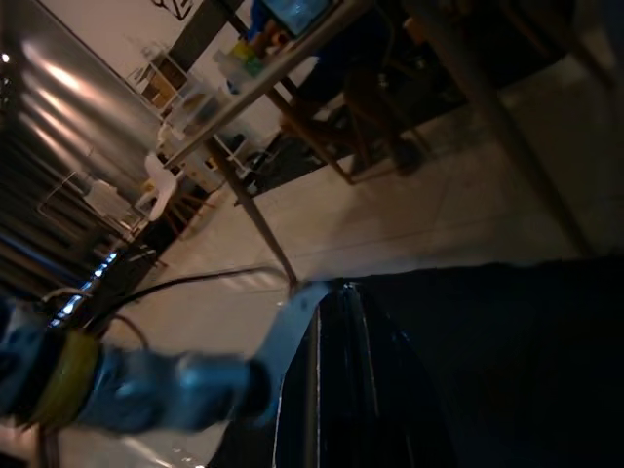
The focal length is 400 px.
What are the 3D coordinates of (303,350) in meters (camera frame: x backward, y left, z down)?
(-0.084, 0.002, 0.026)

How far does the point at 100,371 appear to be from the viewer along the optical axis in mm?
268

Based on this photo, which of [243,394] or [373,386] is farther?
[243,394]

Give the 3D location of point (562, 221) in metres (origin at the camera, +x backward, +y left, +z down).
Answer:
(-0.862, -0.547, -0.016)

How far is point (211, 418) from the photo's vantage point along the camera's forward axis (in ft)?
0.952

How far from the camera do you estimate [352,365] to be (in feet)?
0.255

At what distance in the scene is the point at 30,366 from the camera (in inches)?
9.67

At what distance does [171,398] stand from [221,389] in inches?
1.41

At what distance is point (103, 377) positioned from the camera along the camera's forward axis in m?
0.267

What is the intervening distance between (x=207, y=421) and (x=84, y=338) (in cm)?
10.6

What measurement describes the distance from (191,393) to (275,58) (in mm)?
855

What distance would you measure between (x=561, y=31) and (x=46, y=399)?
1399 mm

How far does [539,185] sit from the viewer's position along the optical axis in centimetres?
83.1

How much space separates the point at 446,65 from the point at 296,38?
0.334m

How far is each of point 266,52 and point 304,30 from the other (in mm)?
216

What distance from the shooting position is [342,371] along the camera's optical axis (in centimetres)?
7.7

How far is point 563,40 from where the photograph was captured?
1.136 meters

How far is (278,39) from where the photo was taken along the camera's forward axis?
1002mm

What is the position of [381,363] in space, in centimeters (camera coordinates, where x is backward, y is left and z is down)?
(-7.9, -1.4, 2.7)
